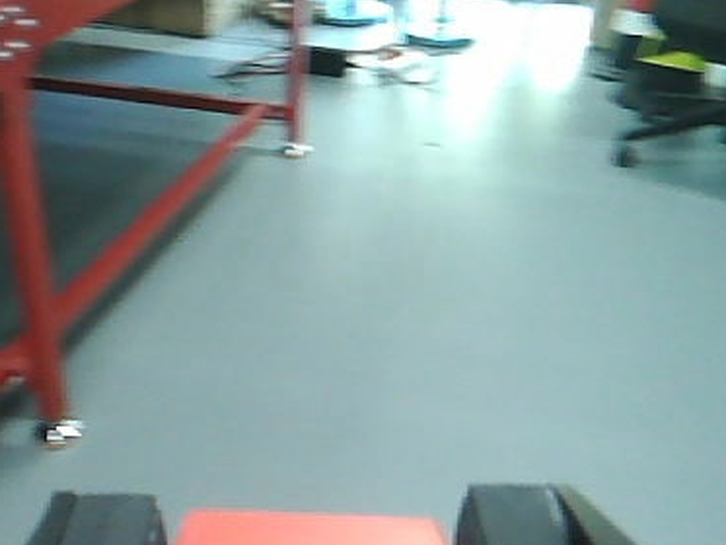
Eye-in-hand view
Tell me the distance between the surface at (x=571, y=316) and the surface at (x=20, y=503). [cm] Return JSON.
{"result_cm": 115.5}
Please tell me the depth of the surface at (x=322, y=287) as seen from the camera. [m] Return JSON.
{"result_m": 2.123}
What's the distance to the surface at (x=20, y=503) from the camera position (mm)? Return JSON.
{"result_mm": 1541}
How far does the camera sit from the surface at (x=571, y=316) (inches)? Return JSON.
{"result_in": 81.0}
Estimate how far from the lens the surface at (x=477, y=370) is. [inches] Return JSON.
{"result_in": 74.0}
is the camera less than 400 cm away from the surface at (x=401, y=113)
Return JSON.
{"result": true}
